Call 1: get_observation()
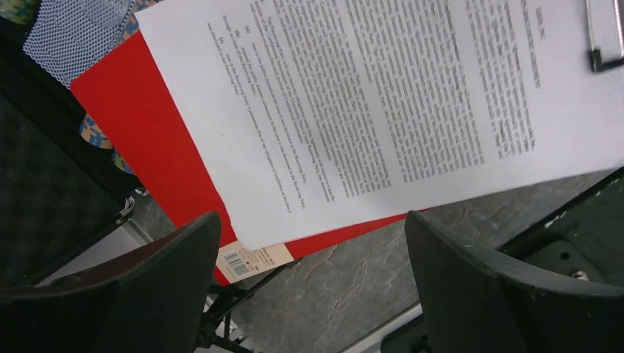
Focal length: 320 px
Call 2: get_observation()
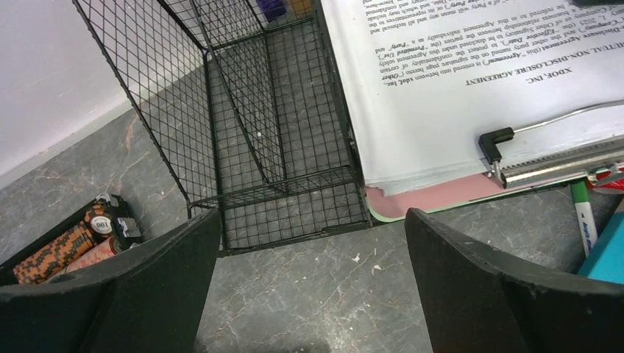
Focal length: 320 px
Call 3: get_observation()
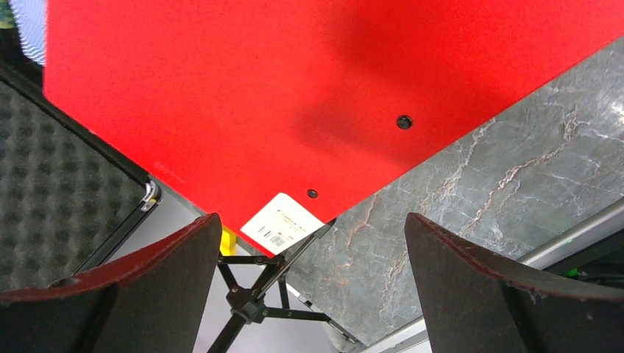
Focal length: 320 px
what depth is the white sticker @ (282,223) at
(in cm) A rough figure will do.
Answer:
26
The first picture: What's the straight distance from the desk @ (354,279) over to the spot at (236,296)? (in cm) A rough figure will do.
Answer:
13
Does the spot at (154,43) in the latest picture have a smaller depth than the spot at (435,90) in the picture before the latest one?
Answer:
no
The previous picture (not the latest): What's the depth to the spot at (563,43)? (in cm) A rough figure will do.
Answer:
16
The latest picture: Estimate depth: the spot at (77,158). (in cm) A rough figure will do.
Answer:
33
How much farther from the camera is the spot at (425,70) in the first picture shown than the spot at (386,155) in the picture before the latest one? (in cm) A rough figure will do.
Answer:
6
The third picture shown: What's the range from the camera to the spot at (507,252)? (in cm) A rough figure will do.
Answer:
20
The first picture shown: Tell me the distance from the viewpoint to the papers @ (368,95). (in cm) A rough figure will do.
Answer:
23
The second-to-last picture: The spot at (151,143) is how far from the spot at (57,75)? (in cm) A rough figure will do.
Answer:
14
